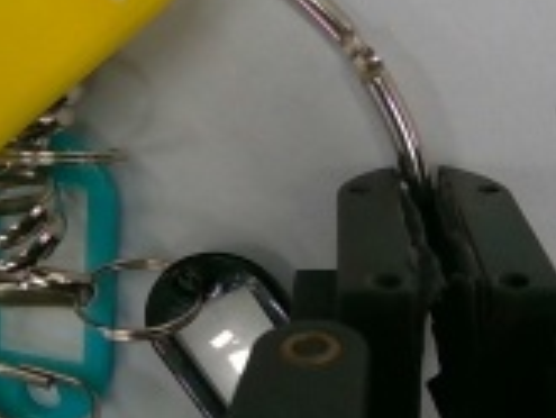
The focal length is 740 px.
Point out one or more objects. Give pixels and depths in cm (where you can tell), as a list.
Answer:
- yellow tag [21, 21]: 9.5 cm
- teal tag [99, 220]: 11.3 cm
- pale window [207, 318]

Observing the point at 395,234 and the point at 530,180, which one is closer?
the point at 395,234

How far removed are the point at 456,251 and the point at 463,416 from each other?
0.018 m

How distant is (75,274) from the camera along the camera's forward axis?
11.5cm

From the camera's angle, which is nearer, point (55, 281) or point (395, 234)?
point (395, 234)

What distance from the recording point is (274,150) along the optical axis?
0.356 ft

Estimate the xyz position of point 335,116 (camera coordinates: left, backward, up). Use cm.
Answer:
(-0.9, -10.6, 1.3)

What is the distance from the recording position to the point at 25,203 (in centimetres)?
10.9

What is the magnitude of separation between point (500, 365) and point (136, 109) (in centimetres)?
6.5

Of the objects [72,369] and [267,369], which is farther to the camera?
[72,369]

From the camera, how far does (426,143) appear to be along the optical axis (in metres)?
0.105

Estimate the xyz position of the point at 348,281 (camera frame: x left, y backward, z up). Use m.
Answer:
(-0.007, -0.071, -0.007)

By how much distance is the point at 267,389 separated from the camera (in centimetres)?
6.3

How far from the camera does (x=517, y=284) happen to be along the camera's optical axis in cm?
7.1

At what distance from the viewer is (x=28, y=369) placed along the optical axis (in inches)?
4.76

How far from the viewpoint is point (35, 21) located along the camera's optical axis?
0.094 metres

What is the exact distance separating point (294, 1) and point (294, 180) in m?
0.026

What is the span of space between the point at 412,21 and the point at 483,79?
1.3 cm
